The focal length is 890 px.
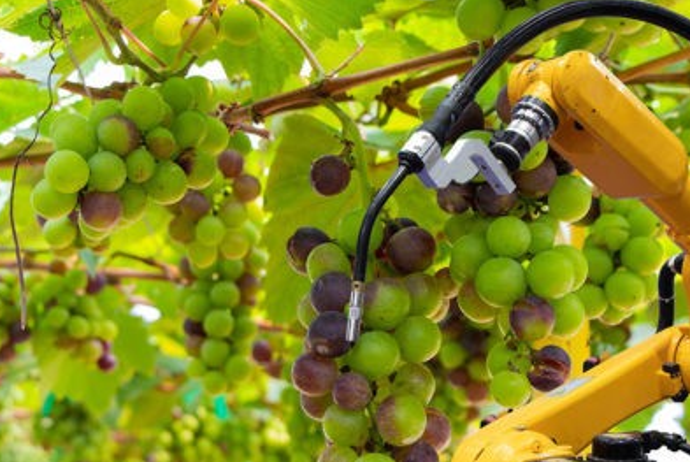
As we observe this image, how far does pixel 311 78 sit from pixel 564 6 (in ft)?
1.83

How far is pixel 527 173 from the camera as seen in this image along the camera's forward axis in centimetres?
71

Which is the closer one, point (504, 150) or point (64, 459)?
point (504, 150)

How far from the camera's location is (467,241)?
2.32ft

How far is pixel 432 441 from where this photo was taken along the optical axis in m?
0.72

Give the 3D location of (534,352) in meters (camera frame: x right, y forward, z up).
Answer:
(0.15, 0.73, -0.10)

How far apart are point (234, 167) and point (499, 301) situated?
1.59 ft

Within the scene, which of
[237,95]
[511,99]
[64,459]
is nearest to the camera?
[511,99]

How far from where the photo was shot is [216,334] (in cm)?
129

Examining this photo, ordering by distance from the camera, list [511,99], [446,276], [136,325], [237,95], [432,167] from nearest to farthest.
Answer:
[432,167]
[511,99]
[446,276]
[237,95]
[136,325]

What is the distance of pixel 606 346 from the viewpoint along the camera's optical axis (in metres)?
1.27

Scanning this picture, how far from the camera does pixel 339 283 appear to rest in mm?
680

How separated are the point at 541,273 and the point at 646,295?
0.25 m

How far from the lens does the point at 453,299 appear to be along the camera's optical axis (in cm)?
93

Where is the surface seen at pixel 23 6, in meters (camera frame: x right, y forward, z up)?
(-0.30, 0.81, 0.21)

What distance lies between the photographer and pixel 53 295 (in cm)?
149

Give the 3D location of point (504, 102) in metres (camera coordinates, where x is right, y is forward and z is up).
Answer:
(0.12, 0.67, 0.09)

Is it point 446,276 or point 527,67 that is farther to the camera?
point 446,276

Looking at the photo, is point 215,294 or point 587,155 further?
point 215,294

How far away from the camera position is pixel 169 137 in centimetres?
74

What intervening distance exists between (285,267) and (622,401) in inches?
18.0

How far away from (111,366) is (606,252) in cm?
103

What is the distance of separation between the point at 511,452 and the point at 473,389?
1.13ft
